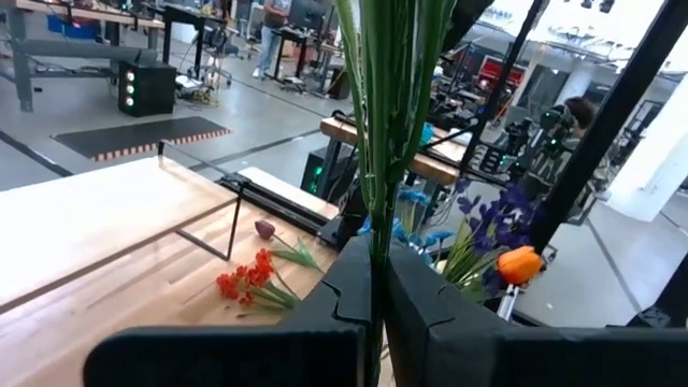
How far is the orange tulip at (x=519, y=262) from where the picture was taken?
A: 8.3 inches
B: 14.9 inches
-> B
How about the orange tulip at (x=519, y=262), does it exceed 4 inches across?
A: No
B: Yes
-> A
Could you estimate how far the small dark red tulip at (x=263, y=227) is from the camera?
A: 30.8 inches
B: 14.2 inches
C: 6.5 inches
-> A
